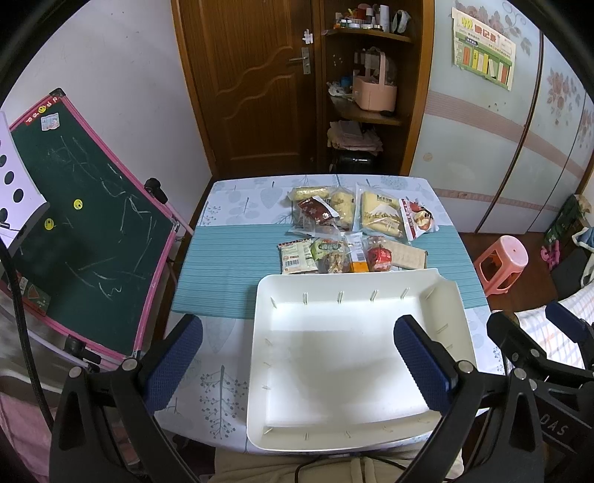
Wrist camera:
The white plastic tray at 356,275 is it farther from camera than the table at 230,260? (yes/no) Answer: No
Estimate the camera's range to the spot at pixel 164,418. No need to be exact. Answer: About 263 mm.
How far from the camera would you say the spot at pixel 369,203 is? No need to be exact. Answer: Maybe 477 mm.
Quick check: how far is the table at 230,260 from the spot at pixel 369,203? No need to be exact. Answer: Looks like 323 mm.
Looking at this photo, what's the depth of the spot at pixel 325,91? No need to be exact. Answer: Depth: 1187 mm.
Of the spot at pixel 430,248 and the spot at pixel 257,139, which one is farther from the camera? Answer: Farther: the spot at pixel 257,139
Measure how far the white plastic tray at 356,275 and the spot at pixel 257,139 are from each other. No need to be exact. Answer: I get 1497 mm.
